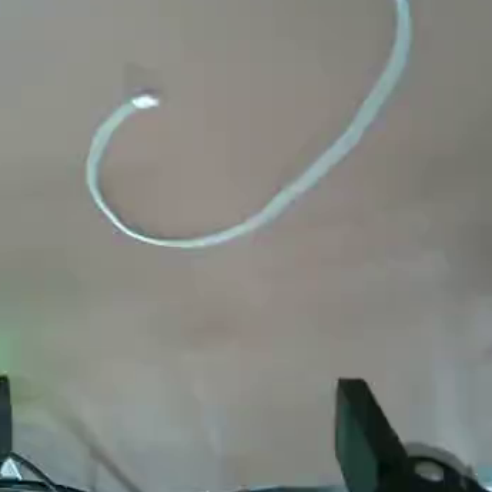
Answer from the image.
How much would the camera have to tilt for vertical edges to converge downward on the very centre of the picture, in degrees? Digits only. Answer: 28
